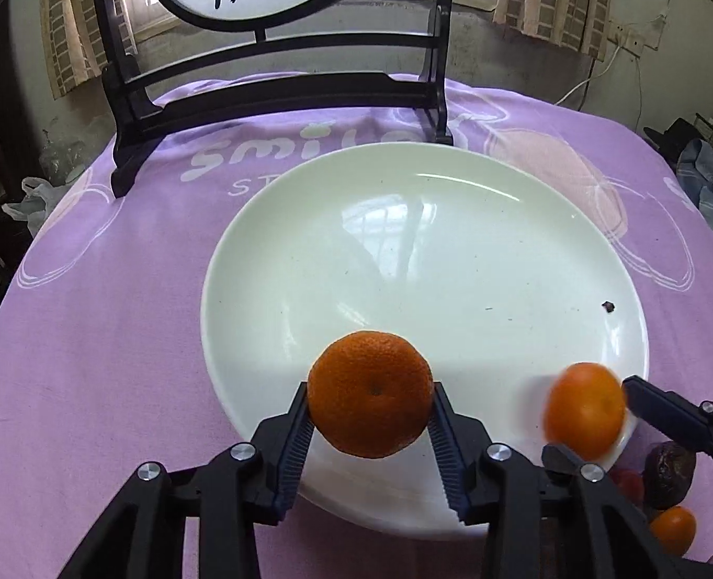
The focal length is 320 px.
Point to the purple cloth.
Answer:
[86, 308]

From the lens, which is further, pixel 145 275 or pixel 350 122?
pixel 350 122

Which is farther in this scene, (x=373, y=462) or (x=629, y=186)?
(x=629, y=186)

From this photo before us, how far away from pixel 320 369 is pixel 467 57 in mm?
986

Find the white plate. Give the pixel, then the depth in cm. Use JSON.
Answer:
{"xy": [321, 219], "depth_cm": 21.3}

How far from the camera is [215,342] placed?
134 millimetres

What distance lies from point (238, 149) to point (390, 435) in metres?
0.294

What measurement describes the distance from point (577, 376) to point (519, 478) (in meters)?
0.073

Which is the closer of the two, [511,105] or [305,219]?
[305,219]

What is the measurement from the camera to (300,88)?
0.280 m

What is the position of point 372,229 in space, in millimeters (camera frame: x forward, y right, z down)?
(211, 11, -40)

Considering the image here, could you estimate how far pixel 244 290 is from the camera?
0.553 ft

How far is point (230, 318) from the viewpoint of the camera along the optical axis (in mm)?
150

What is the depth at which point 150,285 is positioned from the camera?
0.625ft

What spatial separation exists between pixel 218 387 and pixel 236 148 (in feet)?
0.831

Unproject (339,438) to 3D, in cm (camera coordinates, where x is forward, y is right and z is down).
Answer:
(9.5, -0.6, 4.7)

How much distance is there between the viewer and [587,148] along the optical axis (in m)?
0.292

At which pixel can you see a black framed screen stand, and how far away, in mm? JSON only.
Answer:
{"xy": [280, 99], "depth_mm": 286}

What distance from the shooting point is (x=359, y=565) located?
10.2cm

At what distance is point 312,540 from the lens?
0.360 ft
